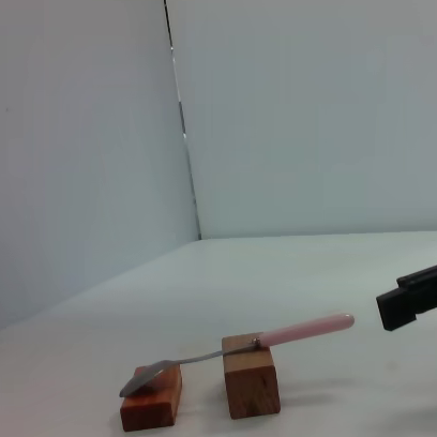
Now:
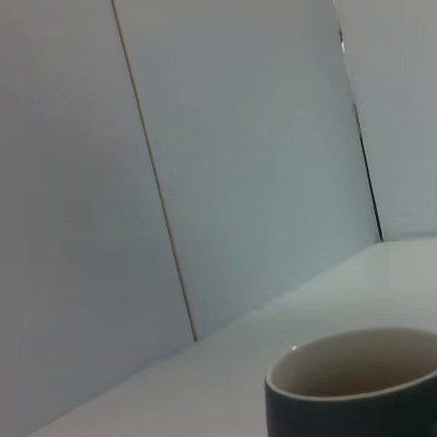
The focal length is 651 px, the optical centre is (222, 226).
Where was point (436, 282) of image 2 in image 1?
[239, 281]
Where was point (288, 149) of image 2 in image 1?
[106, 141]
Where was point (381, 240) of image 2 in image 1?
[199, 240]
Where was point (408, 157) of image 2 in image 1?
[227, 161]
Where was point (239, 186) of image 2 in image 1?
[48, 175]
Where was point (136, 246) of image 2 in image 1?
out of view
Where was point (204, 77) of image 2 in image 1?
[13, 56]
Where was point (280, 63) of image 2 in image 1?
[101, 53]
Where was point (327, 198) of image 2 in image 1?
[145, 195]
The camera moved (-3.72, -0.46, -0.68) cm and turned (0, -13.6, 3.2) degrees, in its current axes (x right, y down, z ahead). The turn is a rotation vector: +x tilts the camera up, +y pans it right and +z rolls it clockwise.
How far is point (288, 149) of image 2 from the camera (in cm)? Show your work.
In image 1: (106, 141)
Lens distortion: small
Corrected for the turn = (106, 141) rotated by (0, 13.6, -3.2) degrees = (257, 144)
Shift in x = 257 - 288 = -31 px
Pixels from centre = 257 - 222 = 35 px
Depth = (focal length · move right - pixels from centre · move ahead) / shift = (651 · (-3.72) - 35 · (-0.68)) / (-31) = (-2421.72 - (-23.8)) / (-31) = -2397.92 / (-31) = 77.4 cm
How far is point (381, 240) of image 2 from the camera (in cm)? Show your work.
In image 1: (199, 240)
Lens distortion: small
Corrected for the turn = (199, 240) rotated by (0, 13.6, -3.2) degrees = (356, 237)
Shift in x = 356 - 381 = -25 px
Pixels from centre = 356 - 222 = 134 px
Depth = (focal length · move right - pixels from centre · move ahead) / shift = (651 · (-3.72) - 134 · (-0.68)) / (-25) = (-2421.72 - (-91.12)) / (-25) = -2330.6 / (-25) = 93.2 cm
